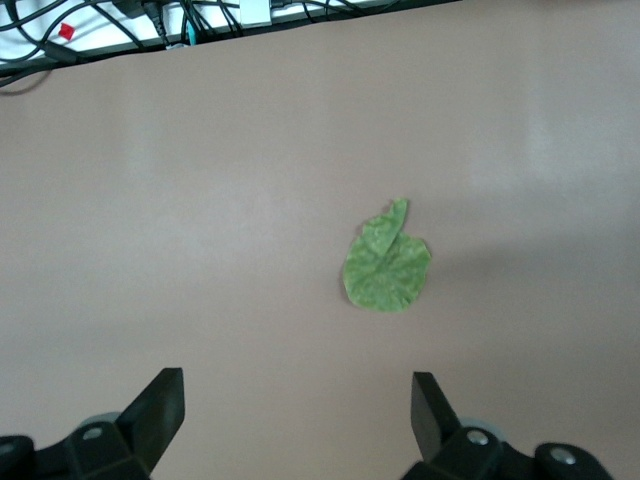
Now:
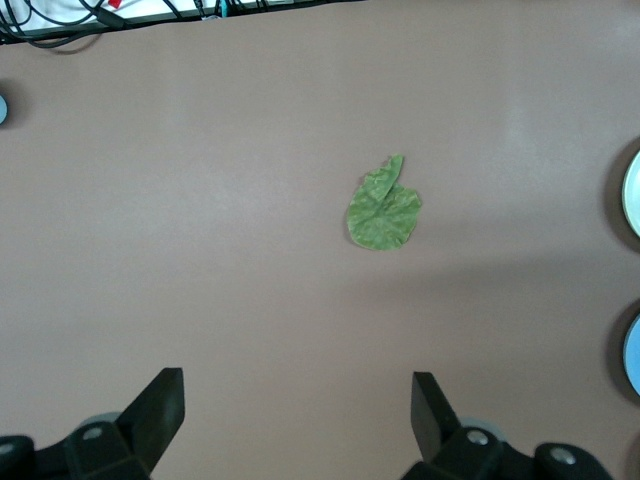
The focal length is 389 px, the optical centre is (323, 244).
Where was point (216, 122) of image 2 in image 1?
[186, 167]
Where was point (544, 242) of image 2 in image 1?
[581, 296]
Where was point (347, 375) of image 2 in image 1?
[350, 458]
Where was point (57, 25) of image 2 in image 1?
[2, 62]
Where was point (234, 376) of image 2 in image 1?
[218, 461]
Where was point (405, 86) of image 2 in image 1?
[407, 117]
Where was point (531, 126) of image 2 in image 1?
[560, 158]
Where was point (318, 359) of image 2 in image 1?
[315, 440]
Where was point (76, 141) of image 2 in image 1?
[27, 195]
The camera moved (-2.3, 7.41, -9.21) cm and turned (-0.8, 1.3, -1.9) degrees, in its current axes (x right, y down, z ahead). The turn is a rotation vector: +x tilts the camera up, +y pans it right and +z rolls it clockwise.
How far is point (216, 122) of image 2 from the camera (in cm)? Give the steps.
Same point in image 1: (186, 167)
Lens distortion: small
Corrected for the turn = (186, 167) rotated by (0.8, -1.3, 1.9) degrees = (178, 156)
Shift in x = 178 − 216 = -38 px
Pixels from centre = 178 − 323 = -145 px
Depth = (focal length × move right − pixels from centre × move ahead) / shift = (389 × (-2.3) − (-145) × (-9.21)) / (-38) = (-894.7 − 1335.45) / (-38) = -2230.15 / (-38) = 58.7 cm
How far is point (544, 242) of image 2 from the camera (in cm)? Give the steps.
Same point in image 1: (581, 296)
Lens distortion: small
Corrected for the turn = (581, 296) rotated by (0.8, -1.3, 1.9) degrees = (566, 298)
Shift in y = 298 − 242 = 56 px
Pixels from centre = 298 − 244 = 54 px
Depth = (focal length × move down − pixels from centre × move ahead) / shift = (389 × 7.41 − 54 × (-9.21)) / 56 = (2882.49 − (-497.34)) / 56 = 3379.83 / 56 = 60.4 cm
